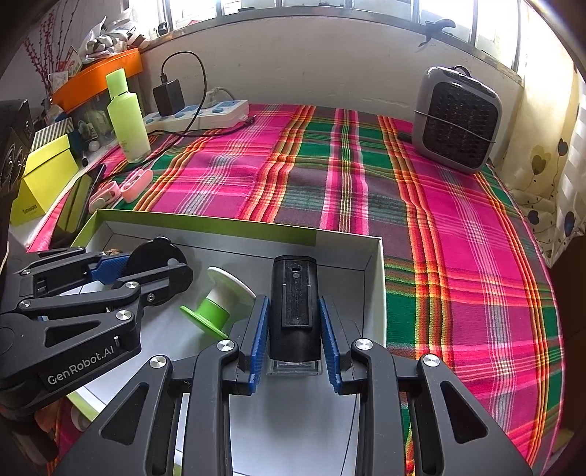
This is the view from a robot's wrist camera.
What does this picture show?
A black robotic gripper is closing around a black object in a white bin on a table with a colourful plaid cloth.
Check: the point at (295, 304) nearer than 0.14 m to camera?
yes
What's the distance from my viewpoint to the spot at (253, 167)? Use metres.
0.221 m
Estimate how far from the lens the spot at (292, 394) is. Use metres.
0.102 m
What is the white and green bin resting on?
A brightly striped plaid cloth
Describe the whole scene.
A black gripper with blue pads reaches into a white bin with a green rim, around a glossy black object. The bin sits on a table covered with a colourful plaid cloth, with a green bottle, a power strip and a dark speaker-like box further back. Behind the table are a pale wall and bright windows.
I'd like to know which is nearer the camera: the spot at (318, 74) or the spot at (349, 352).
the spot at (349, 352)
